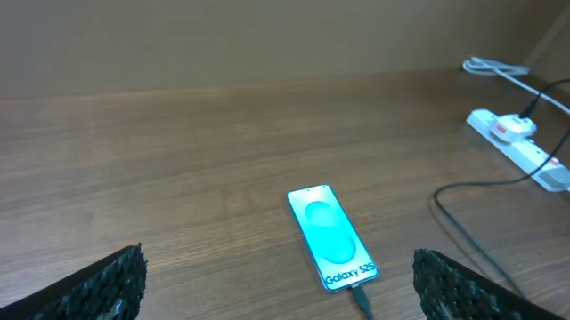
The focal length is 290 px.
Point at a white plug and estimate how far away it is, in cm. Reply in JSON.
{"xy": [513, 129], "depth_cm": 51.9}
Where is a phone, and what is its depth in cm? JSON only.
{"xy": [345, 265], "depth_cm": 34.3}
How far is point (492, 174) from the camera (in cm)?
50.4
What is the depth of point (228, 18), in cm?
52.6
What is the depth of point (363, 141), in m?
0.529
